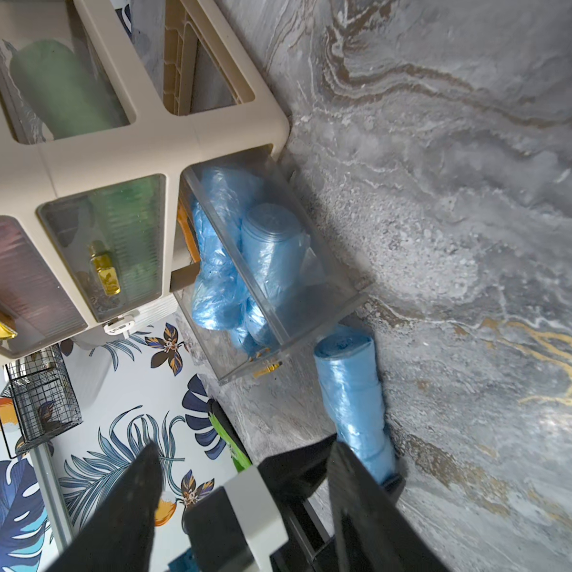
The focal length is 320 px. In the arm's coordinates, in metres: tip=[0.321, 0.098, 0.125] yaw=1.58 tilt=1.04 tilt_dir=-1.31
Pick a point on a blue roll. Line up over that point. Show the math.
Blue roll: at (345, 352)
Where the gripper would land: (481, 309)
Offset right in the image ≈ -0.047 m
Offset up in the image ≈ -0.064 m
Image right, in the arm's axes = (cos(yaw), sin(yaw)) = (cos(1.58), sin(1.58)) = (-0.009, 1.000)
Image up, in the arm's axes = (-sin(yaw), cos(yaw)) = (-1.000, -0.009)
Move = offset right × image right + offset up × image up = -0.047 × (-0.009, 1.000) + (-0.064) × (-1.000, -0.009) = (0.064, -0.046) m
New position = tip + move = (0.321, 0.098) + (0.064, -0.046) = (0.385, 0.052) m
Length of the move = √(0.064² + (-0.046)²) = 0.079 m
Lined up before moving (within 0.02 m)? 0.079 ≥ 0.02, so no
